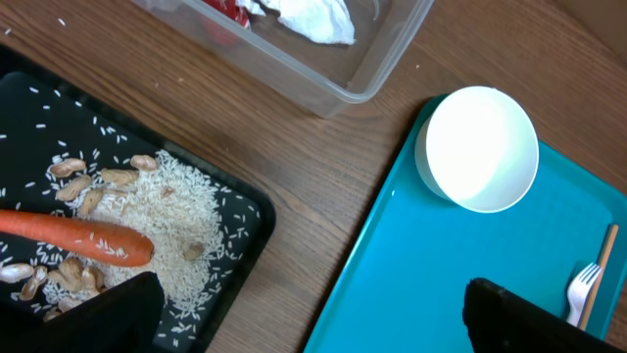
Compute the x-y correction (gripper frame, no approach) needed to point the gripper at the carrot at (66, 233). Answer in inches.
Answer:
Move the gripper 7.8 inches left and 3.1 inches down.
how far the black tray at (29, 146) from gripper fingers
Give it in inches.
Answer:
Looks like 11.8 inches.
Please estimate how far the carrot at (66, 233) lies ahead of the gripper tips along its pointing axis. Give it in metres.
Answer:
The carrot at (66, 233): 0.134 metres.
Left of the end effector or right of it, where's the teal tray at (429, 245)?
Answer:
From what I can see, right.
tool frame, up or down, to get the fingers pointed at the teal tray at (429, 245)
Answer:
It's down in the gripper's frame.
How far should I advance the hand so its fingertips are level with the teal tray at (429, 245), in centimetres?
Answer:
19.7 centimetres in the pointing direction.
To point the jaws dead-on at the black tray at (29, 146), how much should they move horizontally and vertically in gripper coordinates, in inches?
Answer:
You'd move 9.5 inches left and 0.8 inches down.
